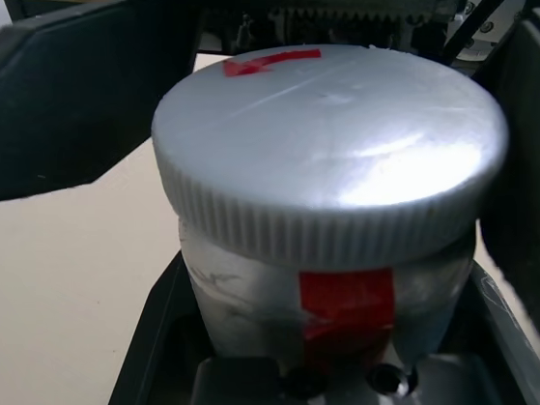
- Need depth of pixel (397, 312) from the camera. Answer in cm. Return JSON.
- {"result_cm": 6.2}
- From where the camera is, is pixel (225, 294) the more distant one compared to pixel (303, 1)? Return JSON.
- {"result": false}
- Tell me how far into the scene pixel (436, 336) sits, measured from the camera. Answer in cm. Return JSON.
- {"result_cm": 7.4}
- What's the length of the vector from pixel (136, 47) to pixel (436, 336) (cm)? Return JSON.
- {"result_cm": 8.9}
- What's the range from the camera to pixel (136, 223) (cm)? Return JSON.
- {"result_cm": 28.4}
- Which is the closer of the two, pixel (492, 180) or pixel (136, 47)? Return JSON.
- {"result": "pixel (492, 180)"}
